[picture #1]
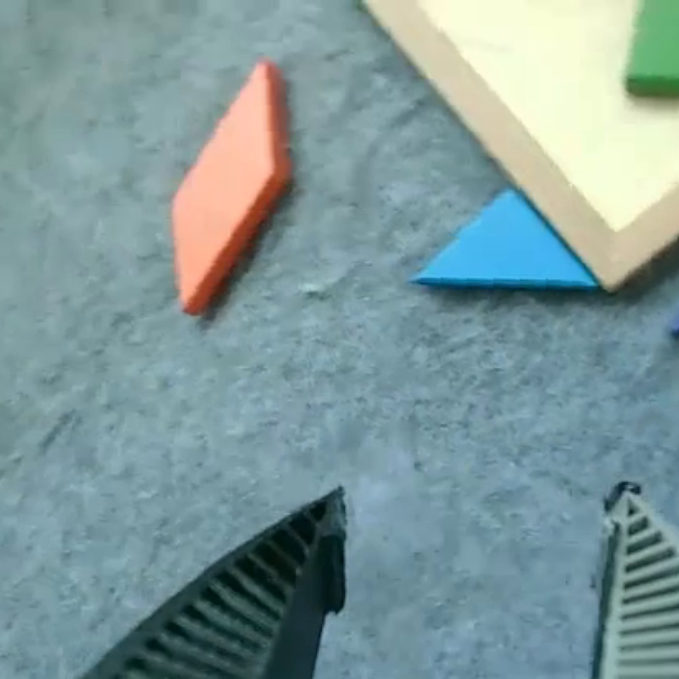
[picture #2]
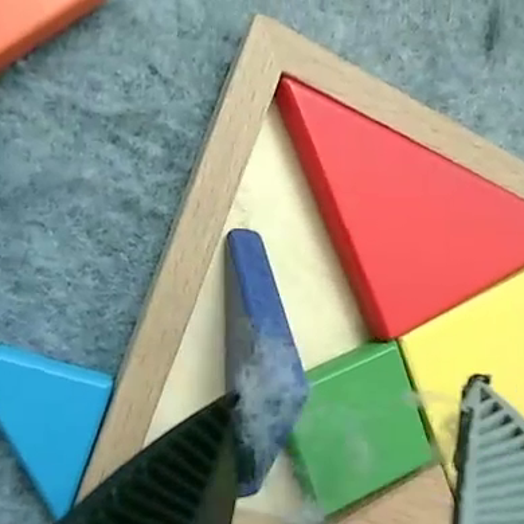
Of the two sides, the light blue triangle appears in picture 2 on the left.
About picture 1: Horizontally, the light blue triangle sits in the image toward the right.
